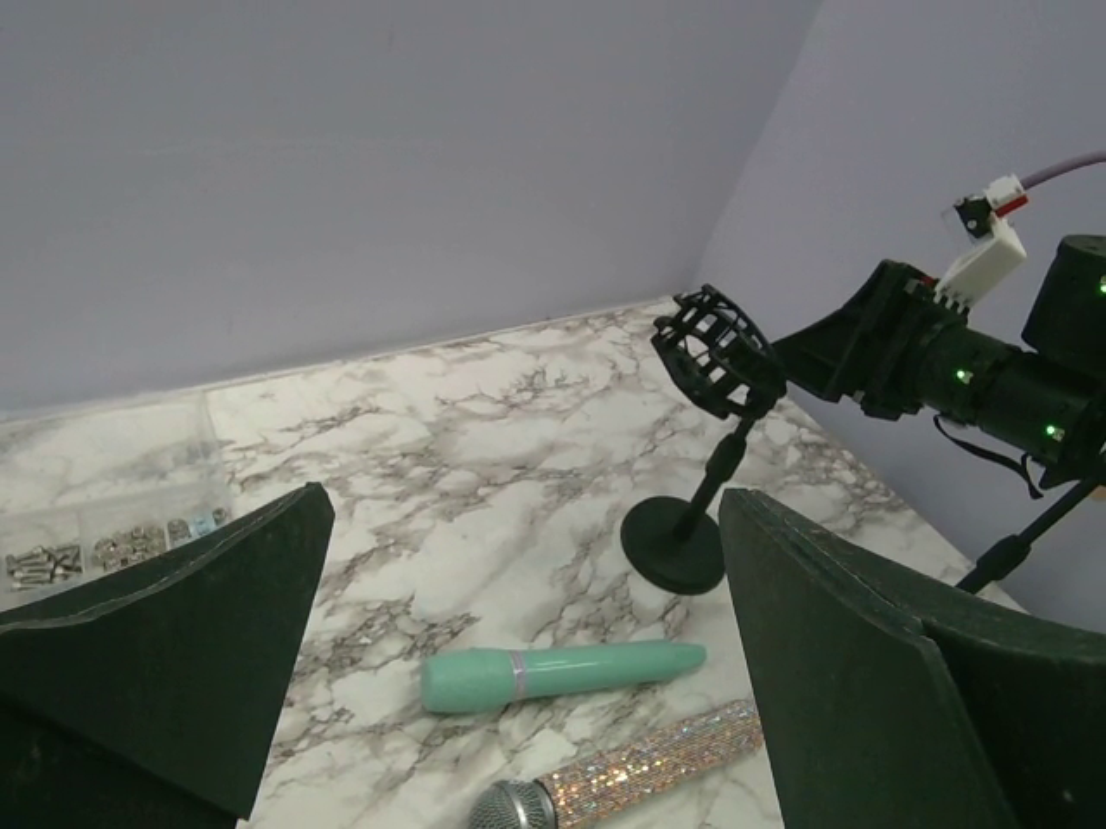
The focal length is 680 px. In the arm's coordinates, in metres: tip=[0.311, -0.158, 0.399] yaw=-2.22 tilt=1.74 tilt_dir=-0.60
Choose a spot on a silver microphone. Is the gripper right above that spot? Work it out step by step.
Silver microphone: pixel (600, 784)
Spot straight below the gripper: below the image
Offset right in the image: about 0.129 m
Offset up in the image: about 0.085 m
Image right, in the arm's axes = (cos(yaw), sin(yaw)) = (cos(-2.22), sin(-2.22)) = (-0.605, -0.797)
Image up, in the arm's axes = (-sin(yaw), cos(yaw)) = (0.797, -0.605)
Move = offset right * image right + offset up * image up = 0.129 * (-0.605, -0.797) + 0.085 * (0.797, -0.605) = (-0.010, -0.154) m
Goal = tip + move = (0.311, -0.158) + (-0.010, -0.154) = (0.301, -0.312) m
Length of the move = sqrt((-0.010)^2 + (-0.154)^2) = 0.154 m
Lined up (within 0.02 m)? 0.154 >= 0.02, so no
